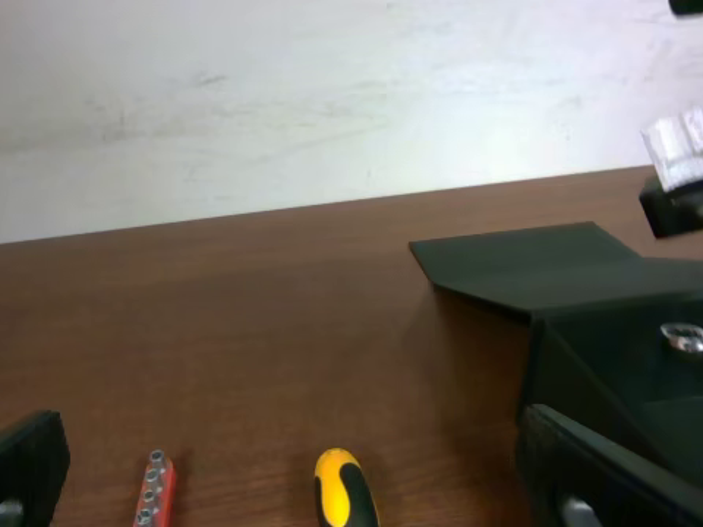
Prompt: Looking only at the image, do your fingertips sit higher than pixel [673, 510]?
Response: Yes

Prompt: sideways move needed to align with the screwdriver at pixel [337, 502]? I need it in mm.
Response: Right 22 mm

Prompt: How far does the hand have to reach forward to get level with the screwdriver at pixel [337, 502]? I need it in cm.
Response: 8.8 cm

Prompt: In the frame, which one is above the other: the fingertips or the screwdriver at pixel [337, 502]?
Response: The fingertips

